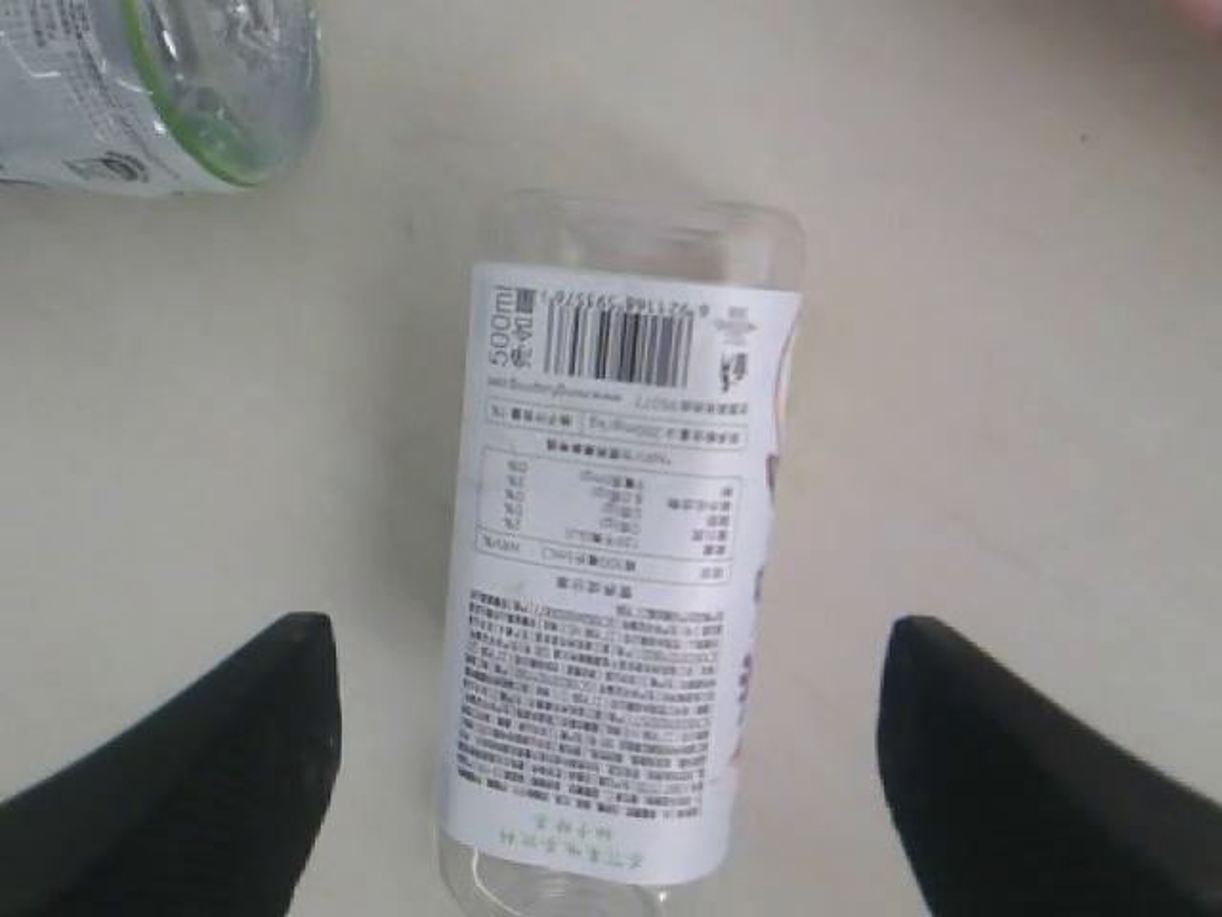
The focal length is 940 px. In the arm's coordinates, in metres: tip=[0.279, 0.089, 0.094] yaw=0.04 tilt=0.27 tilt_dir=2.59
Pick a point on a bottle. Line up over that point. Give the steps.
Bottle: at (634, 329)
Where the gripper would land: (668, 569)
Gap right in the picture: about -0.006 m
Gap up in the picture: about 0.040 m
Picture right, in the arm's axes = (cos(yaw), sin(yaw)) = (cos(0.04), sin(0.04)) = (0.999, 0.040)
Picture up, in the arm's axes = (-sin(yaw), cos(yaw)) = (-0.040, 0.999)
Move = gap right * picture right + gap up * picture up = -0.006 * (0.999, 0.040) + 0.040 * (-0.040, 0.999) = (-0.008, 0.040) m
Target = tip + move = (0.279, 0.089) + (-0.008, 0.040) = (0.271, 0.129) m
Length of the move = sqrt((-0.008)^2 + 0.040^2) = 0.041 m
Lined up already (within 0.02 m)? 0.041 >= 0.02, so no
